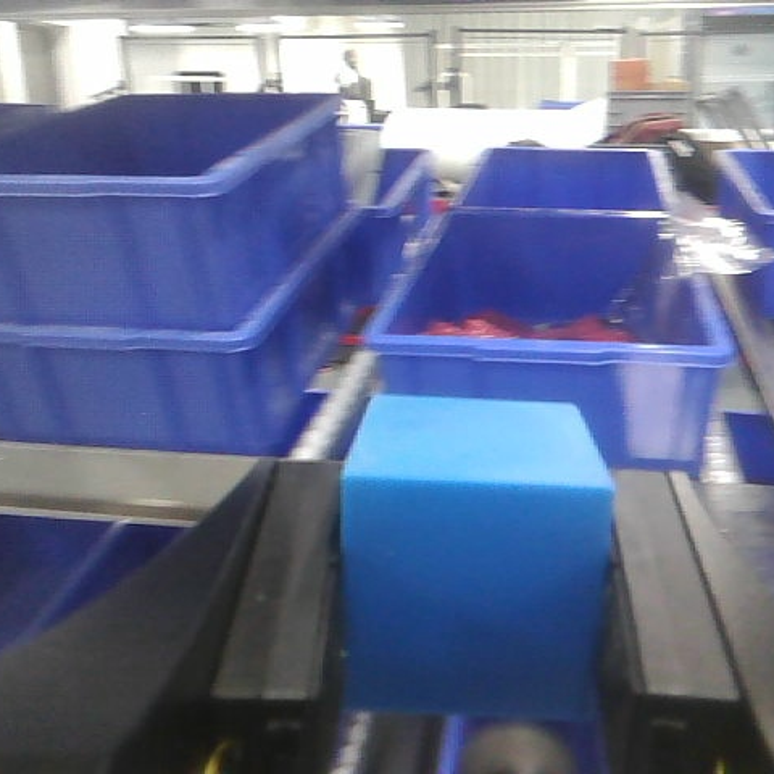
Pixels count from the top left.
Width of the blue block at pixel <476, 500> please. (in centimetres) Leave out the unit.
3.3
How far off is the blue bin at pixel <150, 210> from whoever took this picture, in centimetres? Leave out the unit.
72.9
